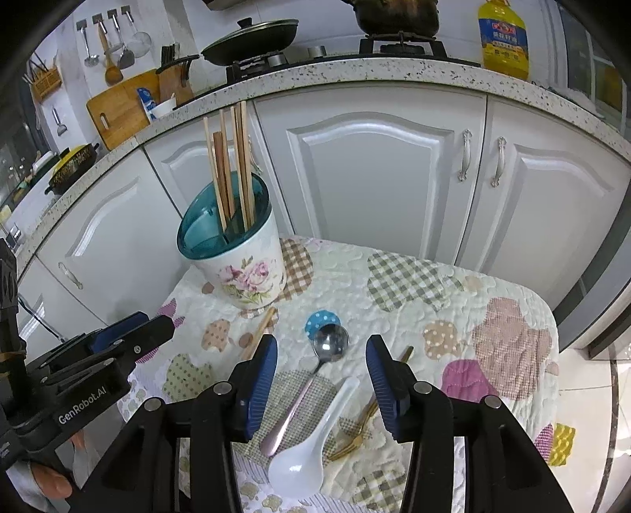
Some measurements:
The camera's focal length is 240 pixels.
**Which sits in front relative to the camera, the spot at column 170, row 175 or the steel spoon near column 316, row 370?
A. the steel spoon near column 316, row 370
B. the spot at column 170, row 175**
A

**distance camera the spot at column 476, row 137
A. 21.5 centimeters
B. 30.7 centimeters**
B

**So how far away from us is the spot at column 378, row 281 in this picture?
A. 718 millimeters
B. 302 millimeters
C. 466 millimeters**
B

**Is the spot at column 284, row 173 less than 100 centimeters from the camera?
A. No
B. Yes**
B

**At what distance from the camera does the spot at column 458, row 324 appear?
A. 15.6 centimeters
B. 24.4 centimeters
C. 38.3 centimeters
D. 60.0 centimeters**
B

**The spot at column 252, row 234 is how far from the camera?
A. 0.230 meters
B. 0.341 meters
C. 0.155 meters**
A

